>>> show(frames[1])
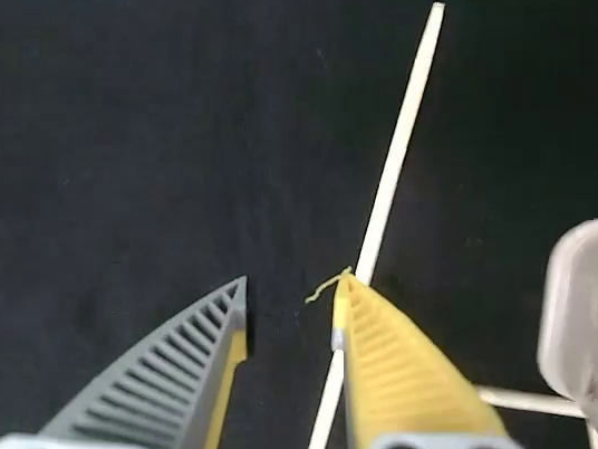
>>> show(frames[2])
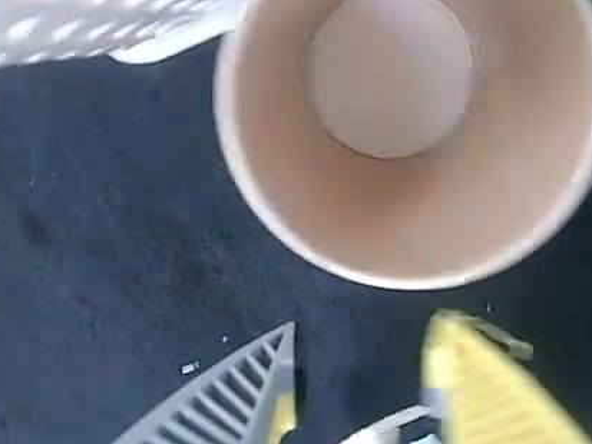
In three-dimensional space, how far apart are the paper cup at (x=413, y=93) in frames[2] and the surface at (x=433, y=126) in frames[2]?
0.013 m
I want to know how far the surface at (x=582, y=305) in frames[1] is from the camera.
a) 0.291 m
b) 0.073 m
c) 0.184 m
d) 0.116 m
c
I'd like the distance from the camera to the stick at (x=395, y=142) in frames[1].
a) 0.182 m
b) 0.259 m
a
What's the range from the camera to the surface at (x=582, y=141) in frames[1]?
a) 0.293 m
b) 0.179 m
b
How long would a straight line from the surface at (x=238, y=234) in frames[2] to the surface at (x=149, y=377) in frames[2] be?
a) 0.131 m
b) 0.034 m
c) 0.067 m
c
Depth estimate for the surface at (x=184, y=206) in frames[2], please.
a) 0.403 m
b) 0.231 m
b
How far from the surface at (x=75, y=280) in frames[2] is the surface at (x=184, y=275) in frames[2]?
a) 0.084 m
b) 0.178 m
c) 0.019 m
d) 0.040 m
d
